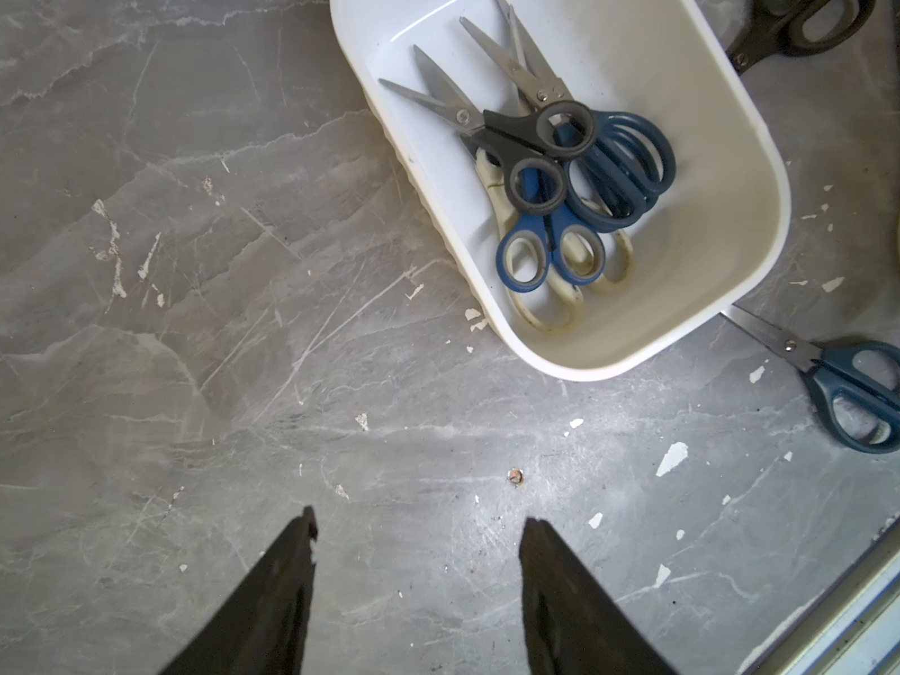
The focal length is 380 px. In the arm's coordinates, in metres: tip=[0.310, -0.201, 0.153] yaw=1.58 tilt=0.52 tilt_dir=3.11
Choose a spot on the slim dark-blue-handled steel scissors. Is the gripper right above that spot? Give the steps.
Slim dark-blue-handled steel scissors: at (832, 376)
Where the gripper would land: (406, 425)
Gap right in the image: about 0.275 m
Gap up in the image: about 0.028 m
Image right, in the arm's axes = (cos(yaw), sin(yaw)) = (cos(1.58), sin(1.58)) = (-0.009, 1.000)
Image up, in the arm's axes = (-sin(yaw), cos(yaw)) = (-1.000, -0.009)
Move = gap right * image right + gap up * image up = 0.275 * (-0.009, 1.000) + 0.028 * (-1.000, -0.009) = (-0.030, 0.275) m
Goal = tip + move = (0.310, -0.201) + (-0.030, 0.275) = (0.280, 0.074) m
Distance to move = sqrt((-0.030)^2 + 0.275^2) = 0.277 m
Lined up (within 0.02 m)? 0.277 >= 0.02, so no
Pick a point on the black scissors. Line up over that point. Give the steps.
Black scissors: at (787, 24)
Where the gripper would land: (406, 425)
Gap right in the image: about 0.252 m
Gap up in the image: about 0.246 m
Image right, in the arm's axes = (cos(yaw), sin(yaw)) = (cos(1.58), sin(1.58)) = (-0.009, 1.000)
Image up, in the arm's axes = (-sin(yaw), cos(yaw)) = (-1.000, -0.009)
Move = gap right * image right + gap up * image up = 0.252 * (-0.009, 1.000) + 0.246 * (-1.000, -0.009) = (-0.248, 0.250) m
Goal = tip + move = (0.310, -0.201) + (-0.248, 0.250) = (0.062, 0.049) m
Distance to move = sqrt((-0.248)^2 + 0.250^2) = 0.352 m
Lined up already (within 0.02 m)? 0.352 >= 0.02, so no
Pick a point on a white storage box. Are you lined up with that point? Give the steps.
White storage box: at (637, 57)
Where the gripper would land: (406, 425)
Gap right in the image: about 0.136 m
Gap up in the image: about 0.206 m
Image right, in the arm's axes = (cos(yaw), sin(yaw)) = (cos(1.58), sin(1.58)) = (-0.009, 1.000)
Image up, in the arm's axes = (-sin(yaw), cos(yaw)) = (-1.000, -0.009)
Move = gap right * image right + gap up * image up = 0.136 * (-0.009, 1.000) + 0.206 * (-1.000, -0.009) = (-0.207, 0.134) m
Goal = tip + move = (0.310, -0.201) + (-0.207, 0.134) = (0.103, -0.067) m
Distance to move = sqrt((-0.207)^2 + 0.134^2) = 0.247 m
Lined up (within 0.02 m)? 0.247 >= 0.02, so no
